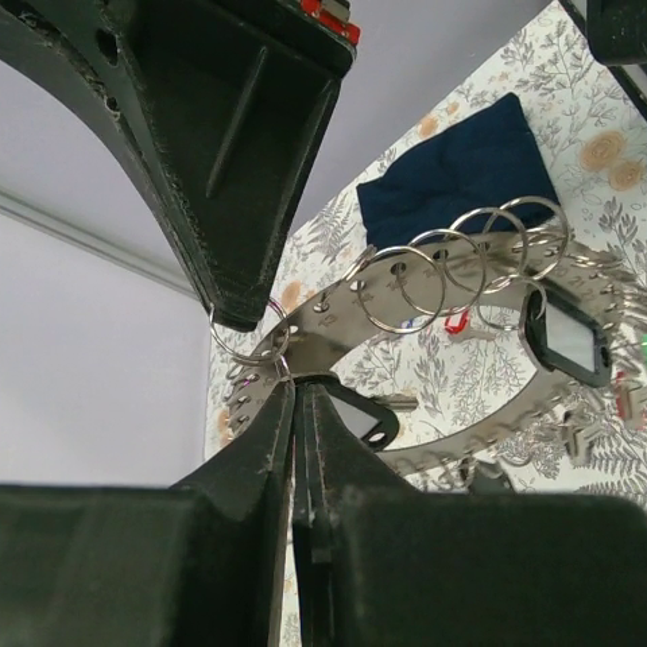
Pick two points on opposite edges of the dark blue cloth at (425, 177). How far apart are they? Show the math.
Real size ≈ 21.3 cm
Opposite edges: (359, 196), (537, 146)
Apparent size = √((537 - 359)² + (196 - 146)²) = 185 px
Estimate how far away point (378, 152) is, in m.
0.792
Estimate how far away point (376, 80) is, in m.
0.701
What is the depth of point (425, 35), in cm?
66.0
